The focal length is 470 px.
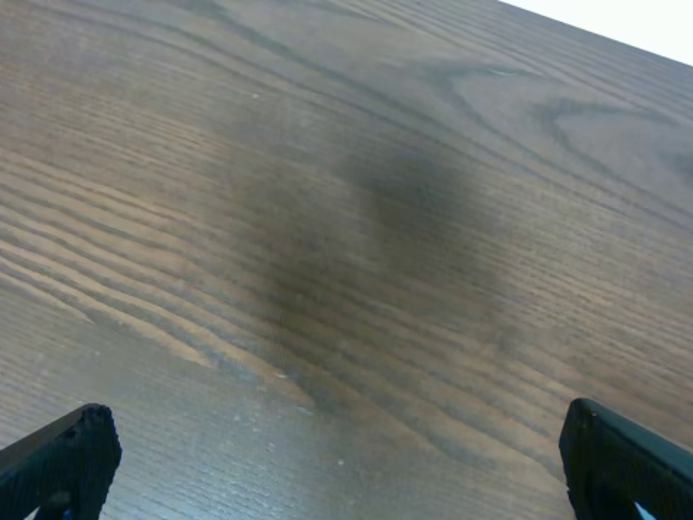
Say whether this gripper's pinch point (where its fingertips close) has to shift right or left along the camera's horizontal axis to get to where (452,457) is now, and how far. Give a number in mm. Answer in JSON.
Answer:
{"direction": "right", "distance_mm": 64}

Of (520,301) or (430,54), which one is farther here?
(430,54)

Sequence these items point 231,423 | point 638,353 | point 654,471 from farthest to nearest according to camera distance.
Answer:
point 638,353
point 231,423
point 654,471

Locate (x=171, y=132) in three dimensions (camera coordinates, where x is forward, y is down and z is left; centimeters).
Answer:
(31.1, -8.6, 11.8)

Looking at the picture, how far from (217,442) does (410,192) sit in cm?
19.5

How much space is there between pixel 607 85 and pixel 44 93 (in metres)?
0.41

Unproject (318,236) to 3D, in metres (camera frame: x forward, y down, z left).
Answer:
(0.297, -0.015, 0.018)

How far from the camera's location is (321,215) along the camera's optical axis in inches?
11.91

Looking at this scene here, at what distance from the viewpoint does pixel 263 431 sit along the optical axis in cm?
25.4

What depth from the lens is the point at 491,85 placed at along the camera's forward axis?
0.36 m

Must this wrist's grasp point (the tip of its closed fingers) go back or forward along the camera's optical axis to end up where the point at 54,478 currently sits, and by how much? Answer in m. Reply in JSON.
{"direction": "back", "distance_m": 0.022}

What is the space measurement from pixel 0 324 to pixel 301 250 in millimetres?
176

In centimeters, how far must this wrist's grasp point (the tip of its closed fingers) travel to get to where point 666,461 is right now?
5.7

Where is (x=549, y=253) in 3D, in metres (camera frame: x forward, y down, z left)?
(0.314, -0.004, -0.133)

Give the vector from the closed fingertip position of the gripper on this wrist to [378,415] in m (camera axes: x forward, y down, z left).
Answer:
(0.170, 0.053, -0.023)

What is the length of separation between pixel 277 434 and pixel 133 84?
25.3 cm

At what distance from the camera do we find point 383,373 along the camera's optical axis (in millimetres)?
273

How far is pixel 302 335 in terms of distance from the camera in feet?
0.90

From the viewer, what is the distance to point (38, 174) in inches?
11.36

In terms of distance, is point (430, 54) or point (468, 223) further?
point (430, 54)

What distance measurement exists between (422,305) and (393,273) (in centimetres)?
2.6

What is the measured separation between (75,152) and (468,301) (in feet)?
0.88

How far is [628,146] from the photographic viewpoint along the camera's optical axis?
35.3 centimetres

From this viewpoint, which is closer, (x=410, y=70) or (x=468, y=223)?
(x=468, y=223)

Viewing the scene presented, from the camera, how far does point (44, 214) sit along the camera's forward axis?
28.0cm

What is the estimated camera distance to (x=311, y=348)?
0.894 ft

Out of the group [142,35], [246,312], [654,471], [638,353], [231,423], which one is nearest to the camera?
[654,471]
